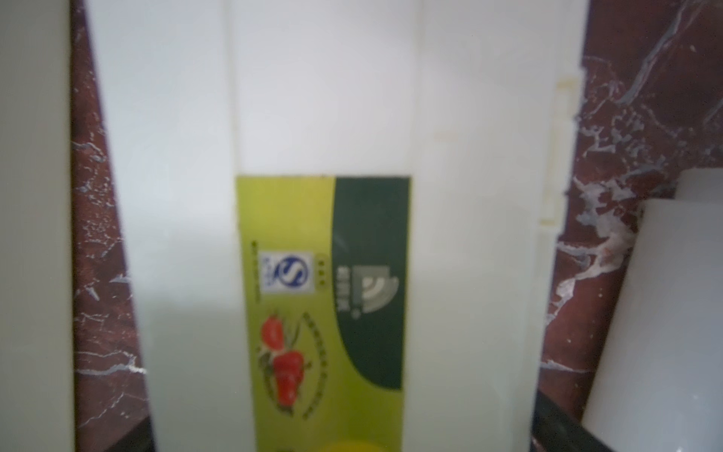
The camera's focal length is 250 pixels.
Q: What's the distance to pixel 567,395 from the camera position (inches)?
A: From the lens, pixel 567,395 is about 5.9 inches away.
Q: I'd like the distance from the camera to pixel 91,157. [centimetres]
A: Pixel 91,157 has a depth from the camera of 13.4 centimetres.
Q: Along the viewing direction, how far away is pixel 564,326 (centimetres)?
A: From the viewpoint of this photo, pixel 564,326 is 14.3 centimetres away.
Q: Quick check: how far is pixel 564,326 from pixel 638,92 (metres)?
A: The estimated distance from pixel 638,92 to pixel 564,326 is 0.117 metres.
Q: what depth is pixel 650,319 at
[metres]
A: Relative to the camera, pixel 650,319 sits at a depth of 0.115 metres.
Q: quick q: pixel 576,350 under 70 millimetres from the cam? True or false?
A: false
